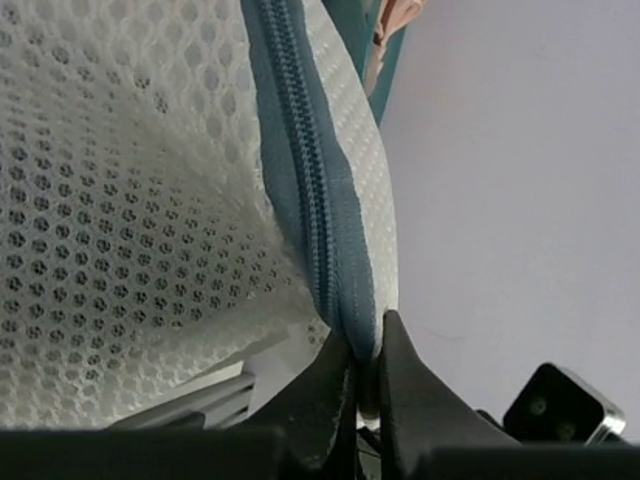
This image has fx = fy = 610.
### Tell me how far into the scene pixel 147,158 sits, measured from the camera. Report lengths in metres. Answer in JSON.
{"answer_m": 0.165}

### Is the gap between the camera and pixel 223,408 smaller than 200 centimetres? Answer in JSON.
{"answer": true}

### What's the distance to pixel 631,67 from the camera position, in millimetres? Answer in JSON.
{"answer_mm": 779}

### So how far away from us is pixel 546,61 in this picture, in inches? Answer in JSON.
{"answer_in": 31.6}

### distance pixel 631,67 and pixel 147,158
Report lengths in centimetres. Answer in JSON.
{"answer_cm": 79.7}

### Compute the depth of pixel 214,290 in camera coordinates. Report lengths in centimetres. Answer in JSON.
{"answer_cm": 17.9}

